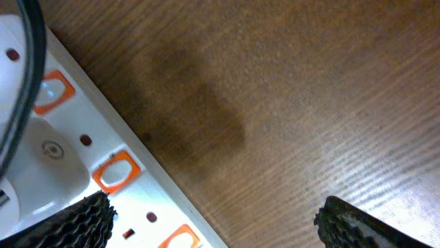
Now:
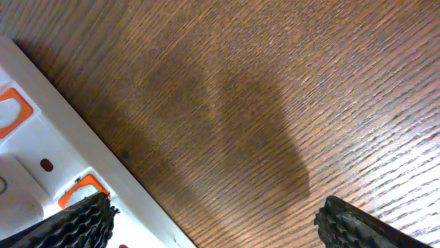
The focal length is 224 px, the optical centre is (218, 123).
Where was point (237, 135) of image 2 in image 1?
[247, 123]
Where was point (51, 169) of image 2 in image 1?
[89, 144]
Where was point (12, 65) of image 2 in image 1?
[57, 50]
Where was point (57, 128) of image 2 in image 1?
[98, 108]
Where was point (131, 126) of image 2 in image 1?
[156, 112]
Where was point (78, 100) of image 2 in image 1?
[107, 87]
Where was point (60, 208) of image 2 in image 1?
[97, 178]
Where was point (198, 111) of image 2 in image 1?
[217, 103]
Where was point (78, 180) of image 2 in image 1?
[112, 155]
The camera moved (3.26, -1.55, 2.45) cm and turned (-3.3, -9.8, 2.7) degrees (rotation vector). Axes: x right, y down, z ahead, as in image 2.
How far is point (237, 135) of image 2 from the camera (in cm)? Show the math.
In image 1: (247, 123)
Lens distortion: small
Without the rotation = (247, 123) rotated by (3.3, 9.8, -2.7) degrees = (287, 107)
Disparity in x = 287 − 237 = 50 px
Pixels from centre = 287 − 218 = 69 px
Depth = (focal length × move right − pixels from centre × move ahead) / disparity = (224 × 3.26 − 69 × 2.45) / 50 = (730.24 − 169.05) / 50 = 561.19 / 50 = 11.2 cm
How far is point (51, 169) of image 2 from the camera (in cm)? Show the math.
In image 1: (89, 144)
Lens distortion: small
Without the rotation = (89, 144) rotated by (3.3, 9.8, -2.7) degrees = (137, 135)
Disparity in x = 137 − 51 = 86 px
Pixels from centre = 137 − 218 = -81 px
Depth = (focal length × move right − pixels from centre × move ahead) / disparity = (224 × 3.26 − (-81) × 2.45) / 86 = (730.24 − (-198.45)) / 86 = 928.69 / 86 = 10.8 cm
